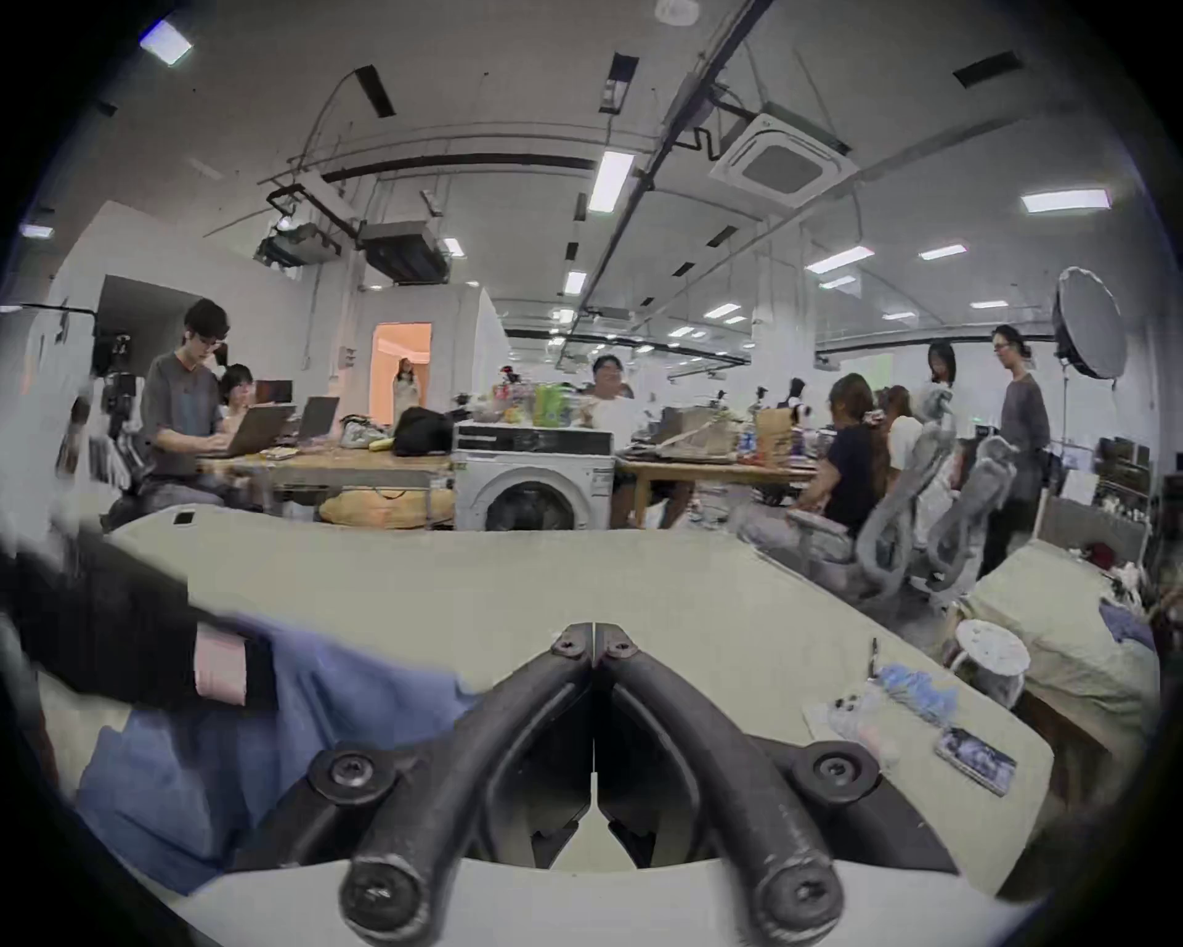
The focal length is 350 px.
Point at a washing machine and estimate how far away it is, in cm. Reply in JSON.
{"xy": [534, 479], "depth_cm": 124.8}
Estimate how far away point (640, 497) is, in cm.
136.7
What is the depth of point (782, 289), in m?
5.403
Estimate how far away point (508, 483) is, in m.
1.237
